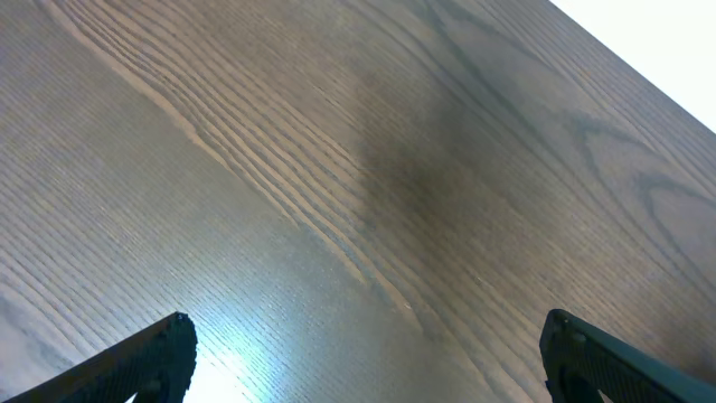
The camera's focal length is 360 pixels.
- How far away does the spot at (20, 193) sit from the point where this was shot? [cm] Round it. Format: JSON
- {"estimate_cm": 30}
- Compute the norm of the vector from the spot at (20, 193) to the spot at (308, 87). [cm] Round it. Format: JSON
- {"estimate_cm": 25}
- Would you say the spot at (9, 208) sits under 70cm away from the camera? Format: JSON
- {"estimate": true}
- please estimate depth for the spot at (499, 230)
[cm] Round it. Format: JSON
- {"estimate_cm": 33}
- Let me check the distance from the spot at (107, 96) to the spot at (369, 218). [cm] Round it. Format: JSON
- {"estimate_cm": 25}
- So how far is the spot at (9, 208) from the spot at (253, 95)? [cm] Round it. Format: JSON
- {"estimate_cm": 22}
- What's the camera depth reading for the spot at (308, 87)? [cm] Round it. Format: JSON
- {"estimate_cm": 34}
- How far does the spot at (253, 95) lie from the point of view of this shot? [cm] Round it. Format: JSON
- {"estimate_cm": 33}
